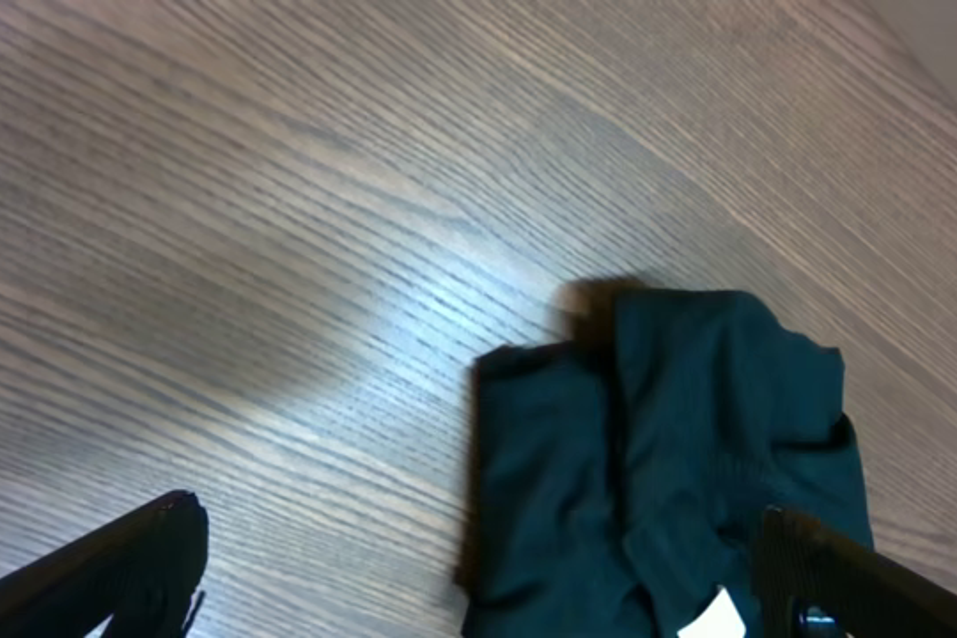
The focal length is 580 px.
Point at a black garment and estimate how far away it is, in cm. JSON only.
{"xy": [670, 431], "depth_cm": 26.4}
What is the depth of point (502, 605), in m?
0.277
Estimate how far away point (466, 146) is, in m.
0.277
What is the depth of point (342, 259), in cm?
26.2
